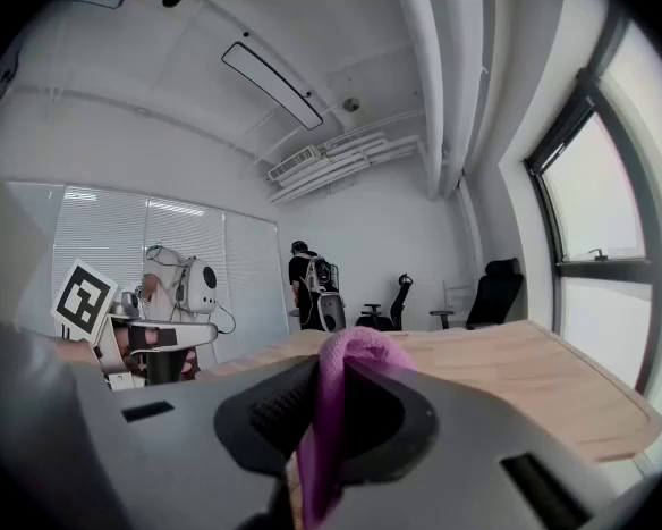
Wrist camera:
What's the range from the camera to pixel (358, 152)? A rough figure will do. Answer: I'd say 2.27 metres.
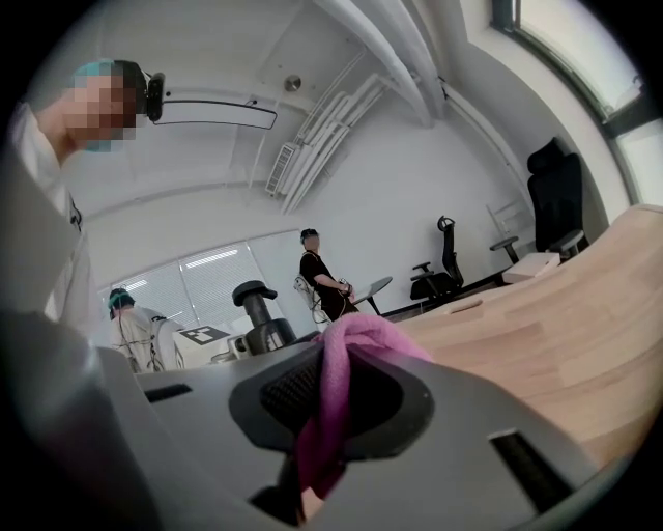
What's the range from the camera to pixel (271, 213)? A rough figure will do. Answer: I'd say 2.86 metres.
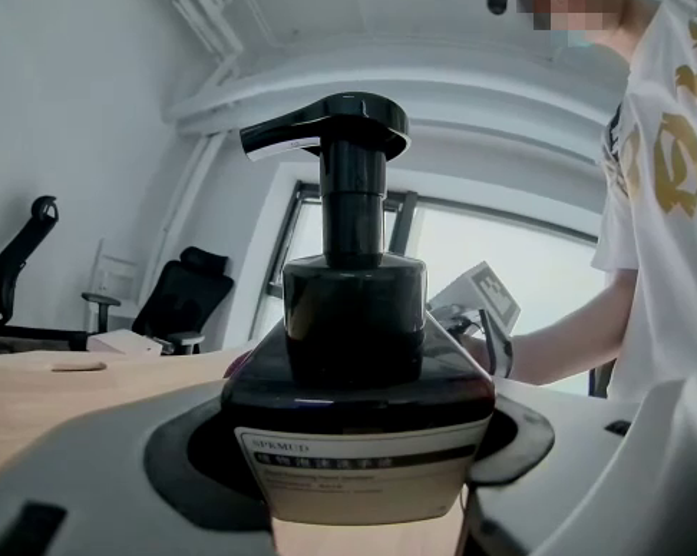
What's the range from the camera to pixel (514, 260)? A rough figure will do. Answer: I'd say 1.26 metres.
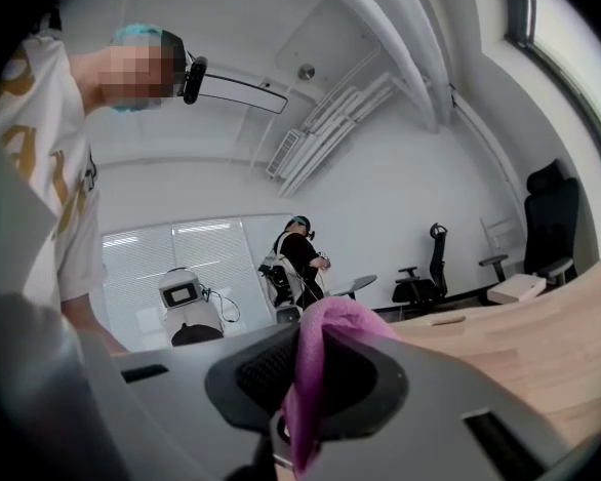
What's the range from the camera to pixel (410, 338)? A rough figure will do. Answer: I'd say 0.32 metres.
